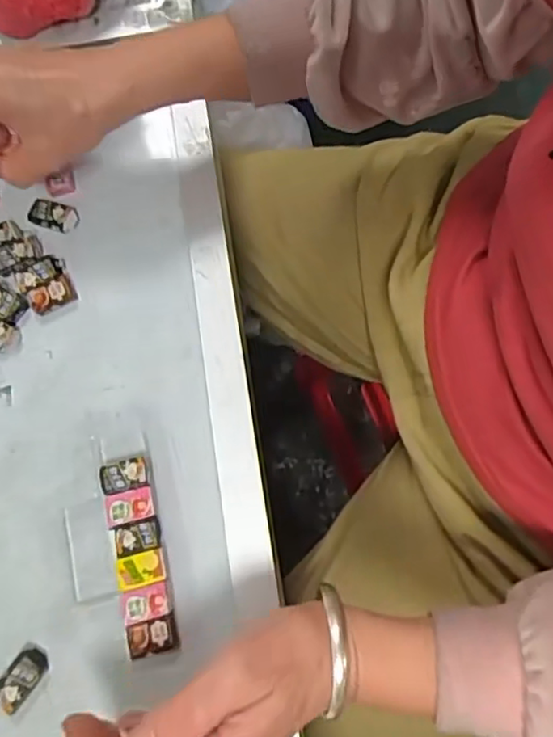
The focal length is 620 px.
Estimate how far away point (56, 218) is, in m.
0.40
